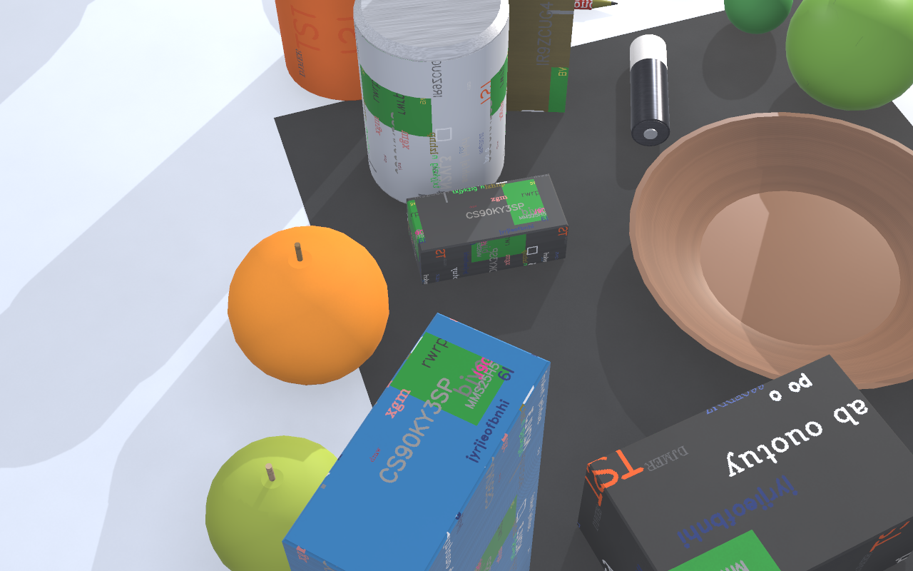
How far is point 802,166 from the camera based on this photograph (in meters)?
0.60

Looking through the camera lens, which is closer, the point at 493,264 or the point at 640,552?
the point at 640,552

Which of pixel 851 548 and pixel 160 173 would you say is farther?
pixel 160 173

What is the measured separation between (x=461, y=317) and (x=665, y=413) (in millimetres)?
109

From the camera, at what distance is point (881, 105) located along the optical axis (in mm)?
617

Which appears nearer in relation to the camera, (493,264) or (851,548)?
(851,548)

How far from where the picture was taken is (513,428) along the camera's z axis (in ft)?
1.06

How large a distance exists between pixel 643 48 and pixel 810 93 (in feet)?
0.32

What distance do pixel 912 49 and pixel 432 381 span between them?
0.39 meters

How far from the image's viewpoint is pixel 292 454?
0.45 meters

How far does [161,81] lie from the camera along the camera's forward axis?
65.7cm

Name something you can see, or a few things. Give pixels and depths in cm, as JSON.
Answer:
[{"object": "box", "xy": [486, 228], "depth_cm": 55.1}, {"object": "can", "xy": [433, 92], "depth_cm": 52.4}]

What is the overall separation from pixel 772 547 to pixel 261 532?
0.19m

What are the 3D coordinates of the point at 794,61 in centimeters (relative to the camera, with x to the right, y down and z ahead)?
(18.6, -12.3, 61.5)

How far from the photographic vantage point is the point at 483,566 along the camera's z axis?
14.35 inches

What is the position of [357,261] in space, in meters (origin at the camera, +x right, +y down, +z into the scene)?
(-0.044, -0.011, 0.496)

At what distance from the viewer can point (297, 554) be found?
302mm

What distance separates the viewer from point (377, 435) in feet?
1.05
